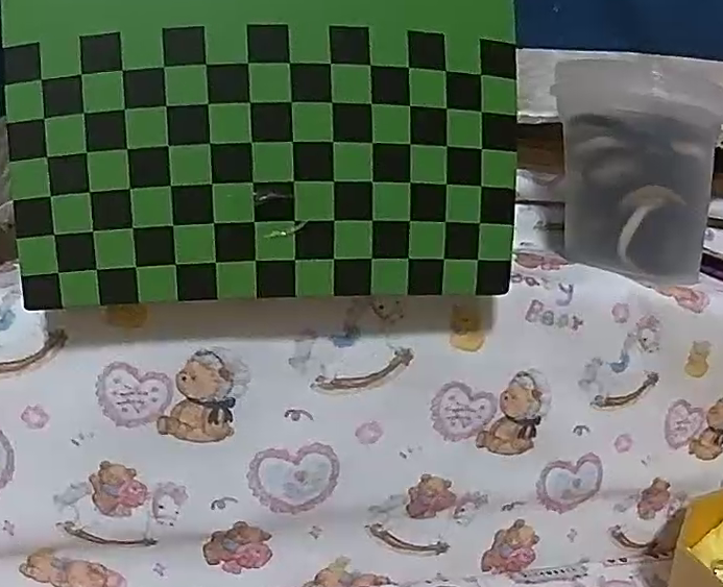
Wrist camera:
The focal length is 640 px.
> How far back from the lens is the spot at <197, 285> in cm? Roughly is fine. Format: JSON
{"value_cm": 21}
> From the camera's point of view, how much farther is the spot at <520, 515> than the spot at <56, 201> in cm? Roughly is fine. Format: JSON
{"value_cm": 9}
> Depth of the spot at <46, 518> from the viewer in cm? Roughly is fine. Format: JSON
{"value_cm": 23}
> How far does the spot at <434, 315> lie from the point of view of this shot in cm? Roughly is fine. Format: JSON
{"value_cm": 25}
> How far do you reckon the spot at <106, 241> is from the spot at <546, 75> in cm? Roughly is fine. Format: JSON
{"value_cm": 27}
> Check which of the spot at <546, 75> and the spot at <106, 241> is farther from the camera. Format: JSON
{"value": "spot at <546, 75>"}
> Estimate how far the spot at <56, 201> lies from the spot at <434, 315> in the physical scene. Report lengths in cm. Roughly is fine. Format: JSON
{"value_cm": 14}
